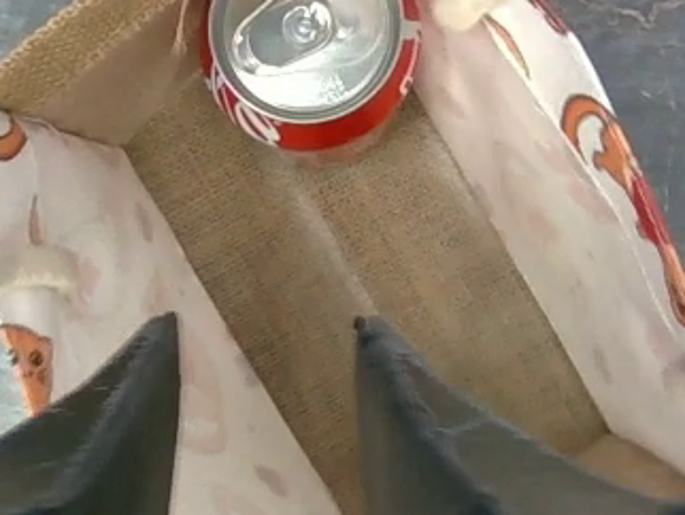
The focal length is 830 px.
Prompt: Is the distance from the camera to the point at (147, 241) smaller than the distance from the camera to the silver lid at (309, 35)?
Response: No

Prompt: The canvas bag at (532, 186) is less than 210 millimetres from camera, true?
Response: No

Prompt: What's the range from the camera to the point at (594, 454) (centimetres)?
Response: Looks like 32.9 centimetres.

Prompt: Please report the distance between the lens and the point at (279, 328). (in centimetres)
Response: Looks like 34.3 centimetres.

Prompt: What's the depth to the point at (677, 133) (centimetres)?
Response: It's roughly 34.2 centimetres from the lens.

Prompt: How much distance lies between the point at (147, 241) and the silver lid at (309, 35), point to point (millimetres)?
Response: My estimate is 110 millimetres.

